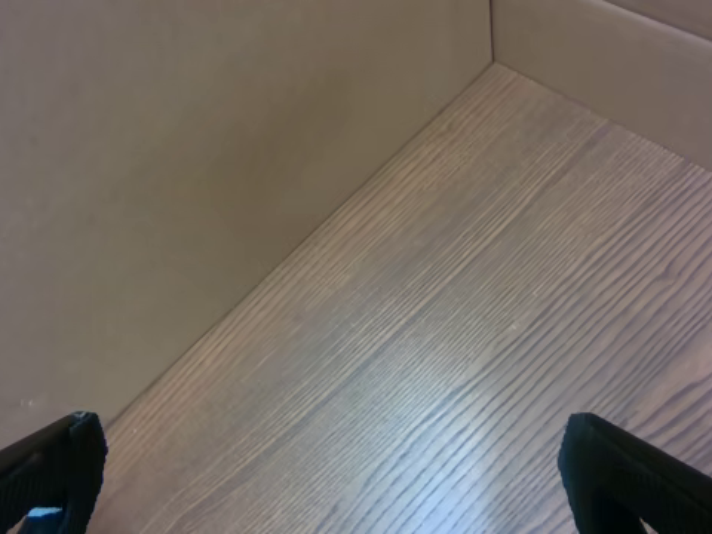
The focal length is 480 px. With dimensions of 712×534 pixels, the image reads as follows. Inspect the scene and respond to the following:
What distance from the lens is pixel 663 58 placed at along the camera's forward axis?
0.444 metres

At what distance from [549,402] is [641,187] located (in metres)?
0.245

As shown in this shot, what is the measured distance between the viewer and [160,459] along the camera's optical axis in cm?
54.5

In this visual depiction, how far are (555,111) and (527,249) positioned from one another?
179mm

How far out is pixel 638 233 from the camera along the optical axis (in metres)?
0.498

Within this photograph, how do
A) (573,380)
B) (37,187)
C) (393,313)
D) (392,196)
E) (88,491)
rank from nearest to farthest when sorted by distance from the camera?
(88,491)
(37,187)
(573,380)
(393,313)
(392,196)

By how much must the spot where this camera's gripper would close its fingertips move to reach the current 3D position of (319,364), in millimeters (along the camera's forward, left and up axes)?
(440, 35, -74)

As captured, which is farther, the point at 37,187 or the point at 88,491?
the point at 37,187

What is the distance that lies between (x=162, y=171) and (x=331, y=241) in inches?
9.35

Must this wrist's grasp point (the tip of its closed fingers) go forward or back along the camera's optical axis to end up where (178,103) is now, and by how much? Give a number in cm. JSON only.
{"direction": "forward", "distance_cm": 27.6}

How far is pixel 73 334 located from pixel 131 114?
0.231 meters

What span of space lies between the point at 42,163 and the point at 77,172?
2.6 centimetres

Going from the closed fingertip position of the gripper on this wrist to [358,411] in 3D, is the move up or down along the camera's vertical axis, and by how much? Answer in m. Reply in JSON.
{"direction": "down", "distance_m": 0.116}

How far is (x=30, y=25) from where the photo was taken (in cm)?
27.5

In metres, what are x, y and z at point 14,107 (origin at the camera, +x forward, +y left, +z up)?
(0.296, 0.222, 0.104)

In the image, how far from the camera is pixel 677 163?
0.513m

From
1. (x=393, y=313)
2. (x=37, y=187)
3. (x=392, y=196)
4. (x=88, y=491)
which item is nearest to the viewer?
(x=88, y=491)

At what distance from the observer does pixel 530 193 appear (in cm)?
54.6

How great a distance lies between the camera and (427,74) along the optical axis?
553 millimetres

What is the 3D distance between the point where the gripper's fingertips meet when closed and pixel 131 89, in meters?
0.334

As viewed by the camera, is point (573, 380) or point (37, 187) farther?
point (573, 380)

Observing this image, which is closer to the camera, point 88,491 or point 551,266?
point 88,491

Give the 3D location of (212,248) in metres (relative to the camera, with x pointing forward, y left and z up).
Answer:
(0.501, 0.152, 0.020)

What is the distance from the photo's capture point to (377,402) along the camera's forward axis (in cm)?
50.2

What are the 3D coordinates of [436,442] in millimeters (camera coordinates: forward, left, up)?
(471, -78, -170)

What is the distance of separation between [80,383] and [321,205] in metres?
0.333

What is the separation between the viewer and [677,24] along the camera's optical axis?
413 millimetres
